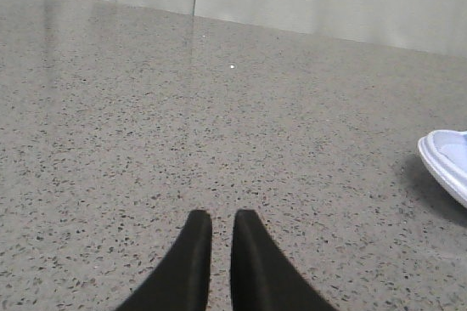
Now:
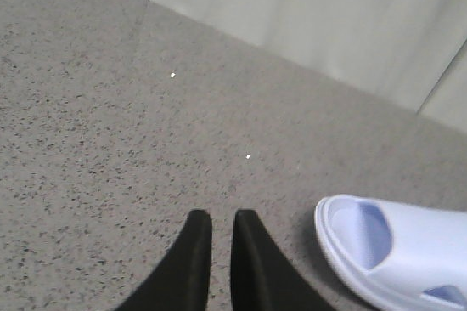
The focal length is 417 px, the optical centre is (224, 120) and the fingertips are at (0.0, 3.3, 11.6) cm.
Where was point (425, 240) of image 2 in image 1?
out of view
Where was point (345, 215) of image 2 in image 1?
[454, 149]
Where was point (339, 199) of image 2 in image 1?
[442, 133]
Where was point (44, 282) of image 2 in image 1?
[146, 241]
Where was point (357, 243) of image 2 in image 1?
out of view
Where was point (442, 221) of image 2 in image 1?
out of view
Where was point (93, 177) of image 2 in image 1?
[176, 152]
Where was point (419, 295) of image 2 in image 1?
out of view
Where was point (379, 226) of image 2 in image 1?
out of view
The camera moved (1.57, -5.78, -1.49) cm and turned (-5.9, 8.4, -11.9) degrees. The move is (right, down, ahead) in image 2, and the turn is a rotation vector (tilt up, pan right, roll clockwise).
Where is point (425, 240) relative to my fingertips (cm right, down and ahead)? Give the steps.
Match in image 1: out of view, so can't triangulate
Estimated depth ≈ 29.7 cm
Right of the camera ≈ 14.1 cm
Down from the camera ≈ 8.4 cm
From the fingertips = (right, down, depth) − fingertips = (14.1, 8.4, 29.7) − (0.0, 3.3, 11.6) = (14.1, 5.1, 18.1) cm
Between the fingers? no
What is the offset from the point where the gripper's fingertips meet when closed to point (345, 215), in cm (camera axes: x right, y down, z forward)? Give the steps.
Match in image 1: (454, 149)
Lens distortion: small
Corrected for the turn = (454, 149) rotated by (5.9, -8.4, 11.9) degrees = (373, 143)
Disparity in y = 143 − 215 = -72 px
Pixels from centre = 143 − 120 = 23 px
Depth = (focal length × move down − pixels from centre × move ahead) ÷ disparity = (417 × (-5.78) − 23 × (-1.49)) ÷ (-72) = (-2410.26 − (-34.27)) ÷ (-72) = -2375.99 ÷ (-72) = 33.0 cm
Right of the camera ≈ 9.5 cm
Down from the camera ≈ 7.4 cm
From the fingertips = (right, down, depth) − fingertips = (9.5, 7.4, 33.0) − (0.0, 3.3, 11.6) = (9.5, 4.1, 21.4) cm
Between the fingers? no
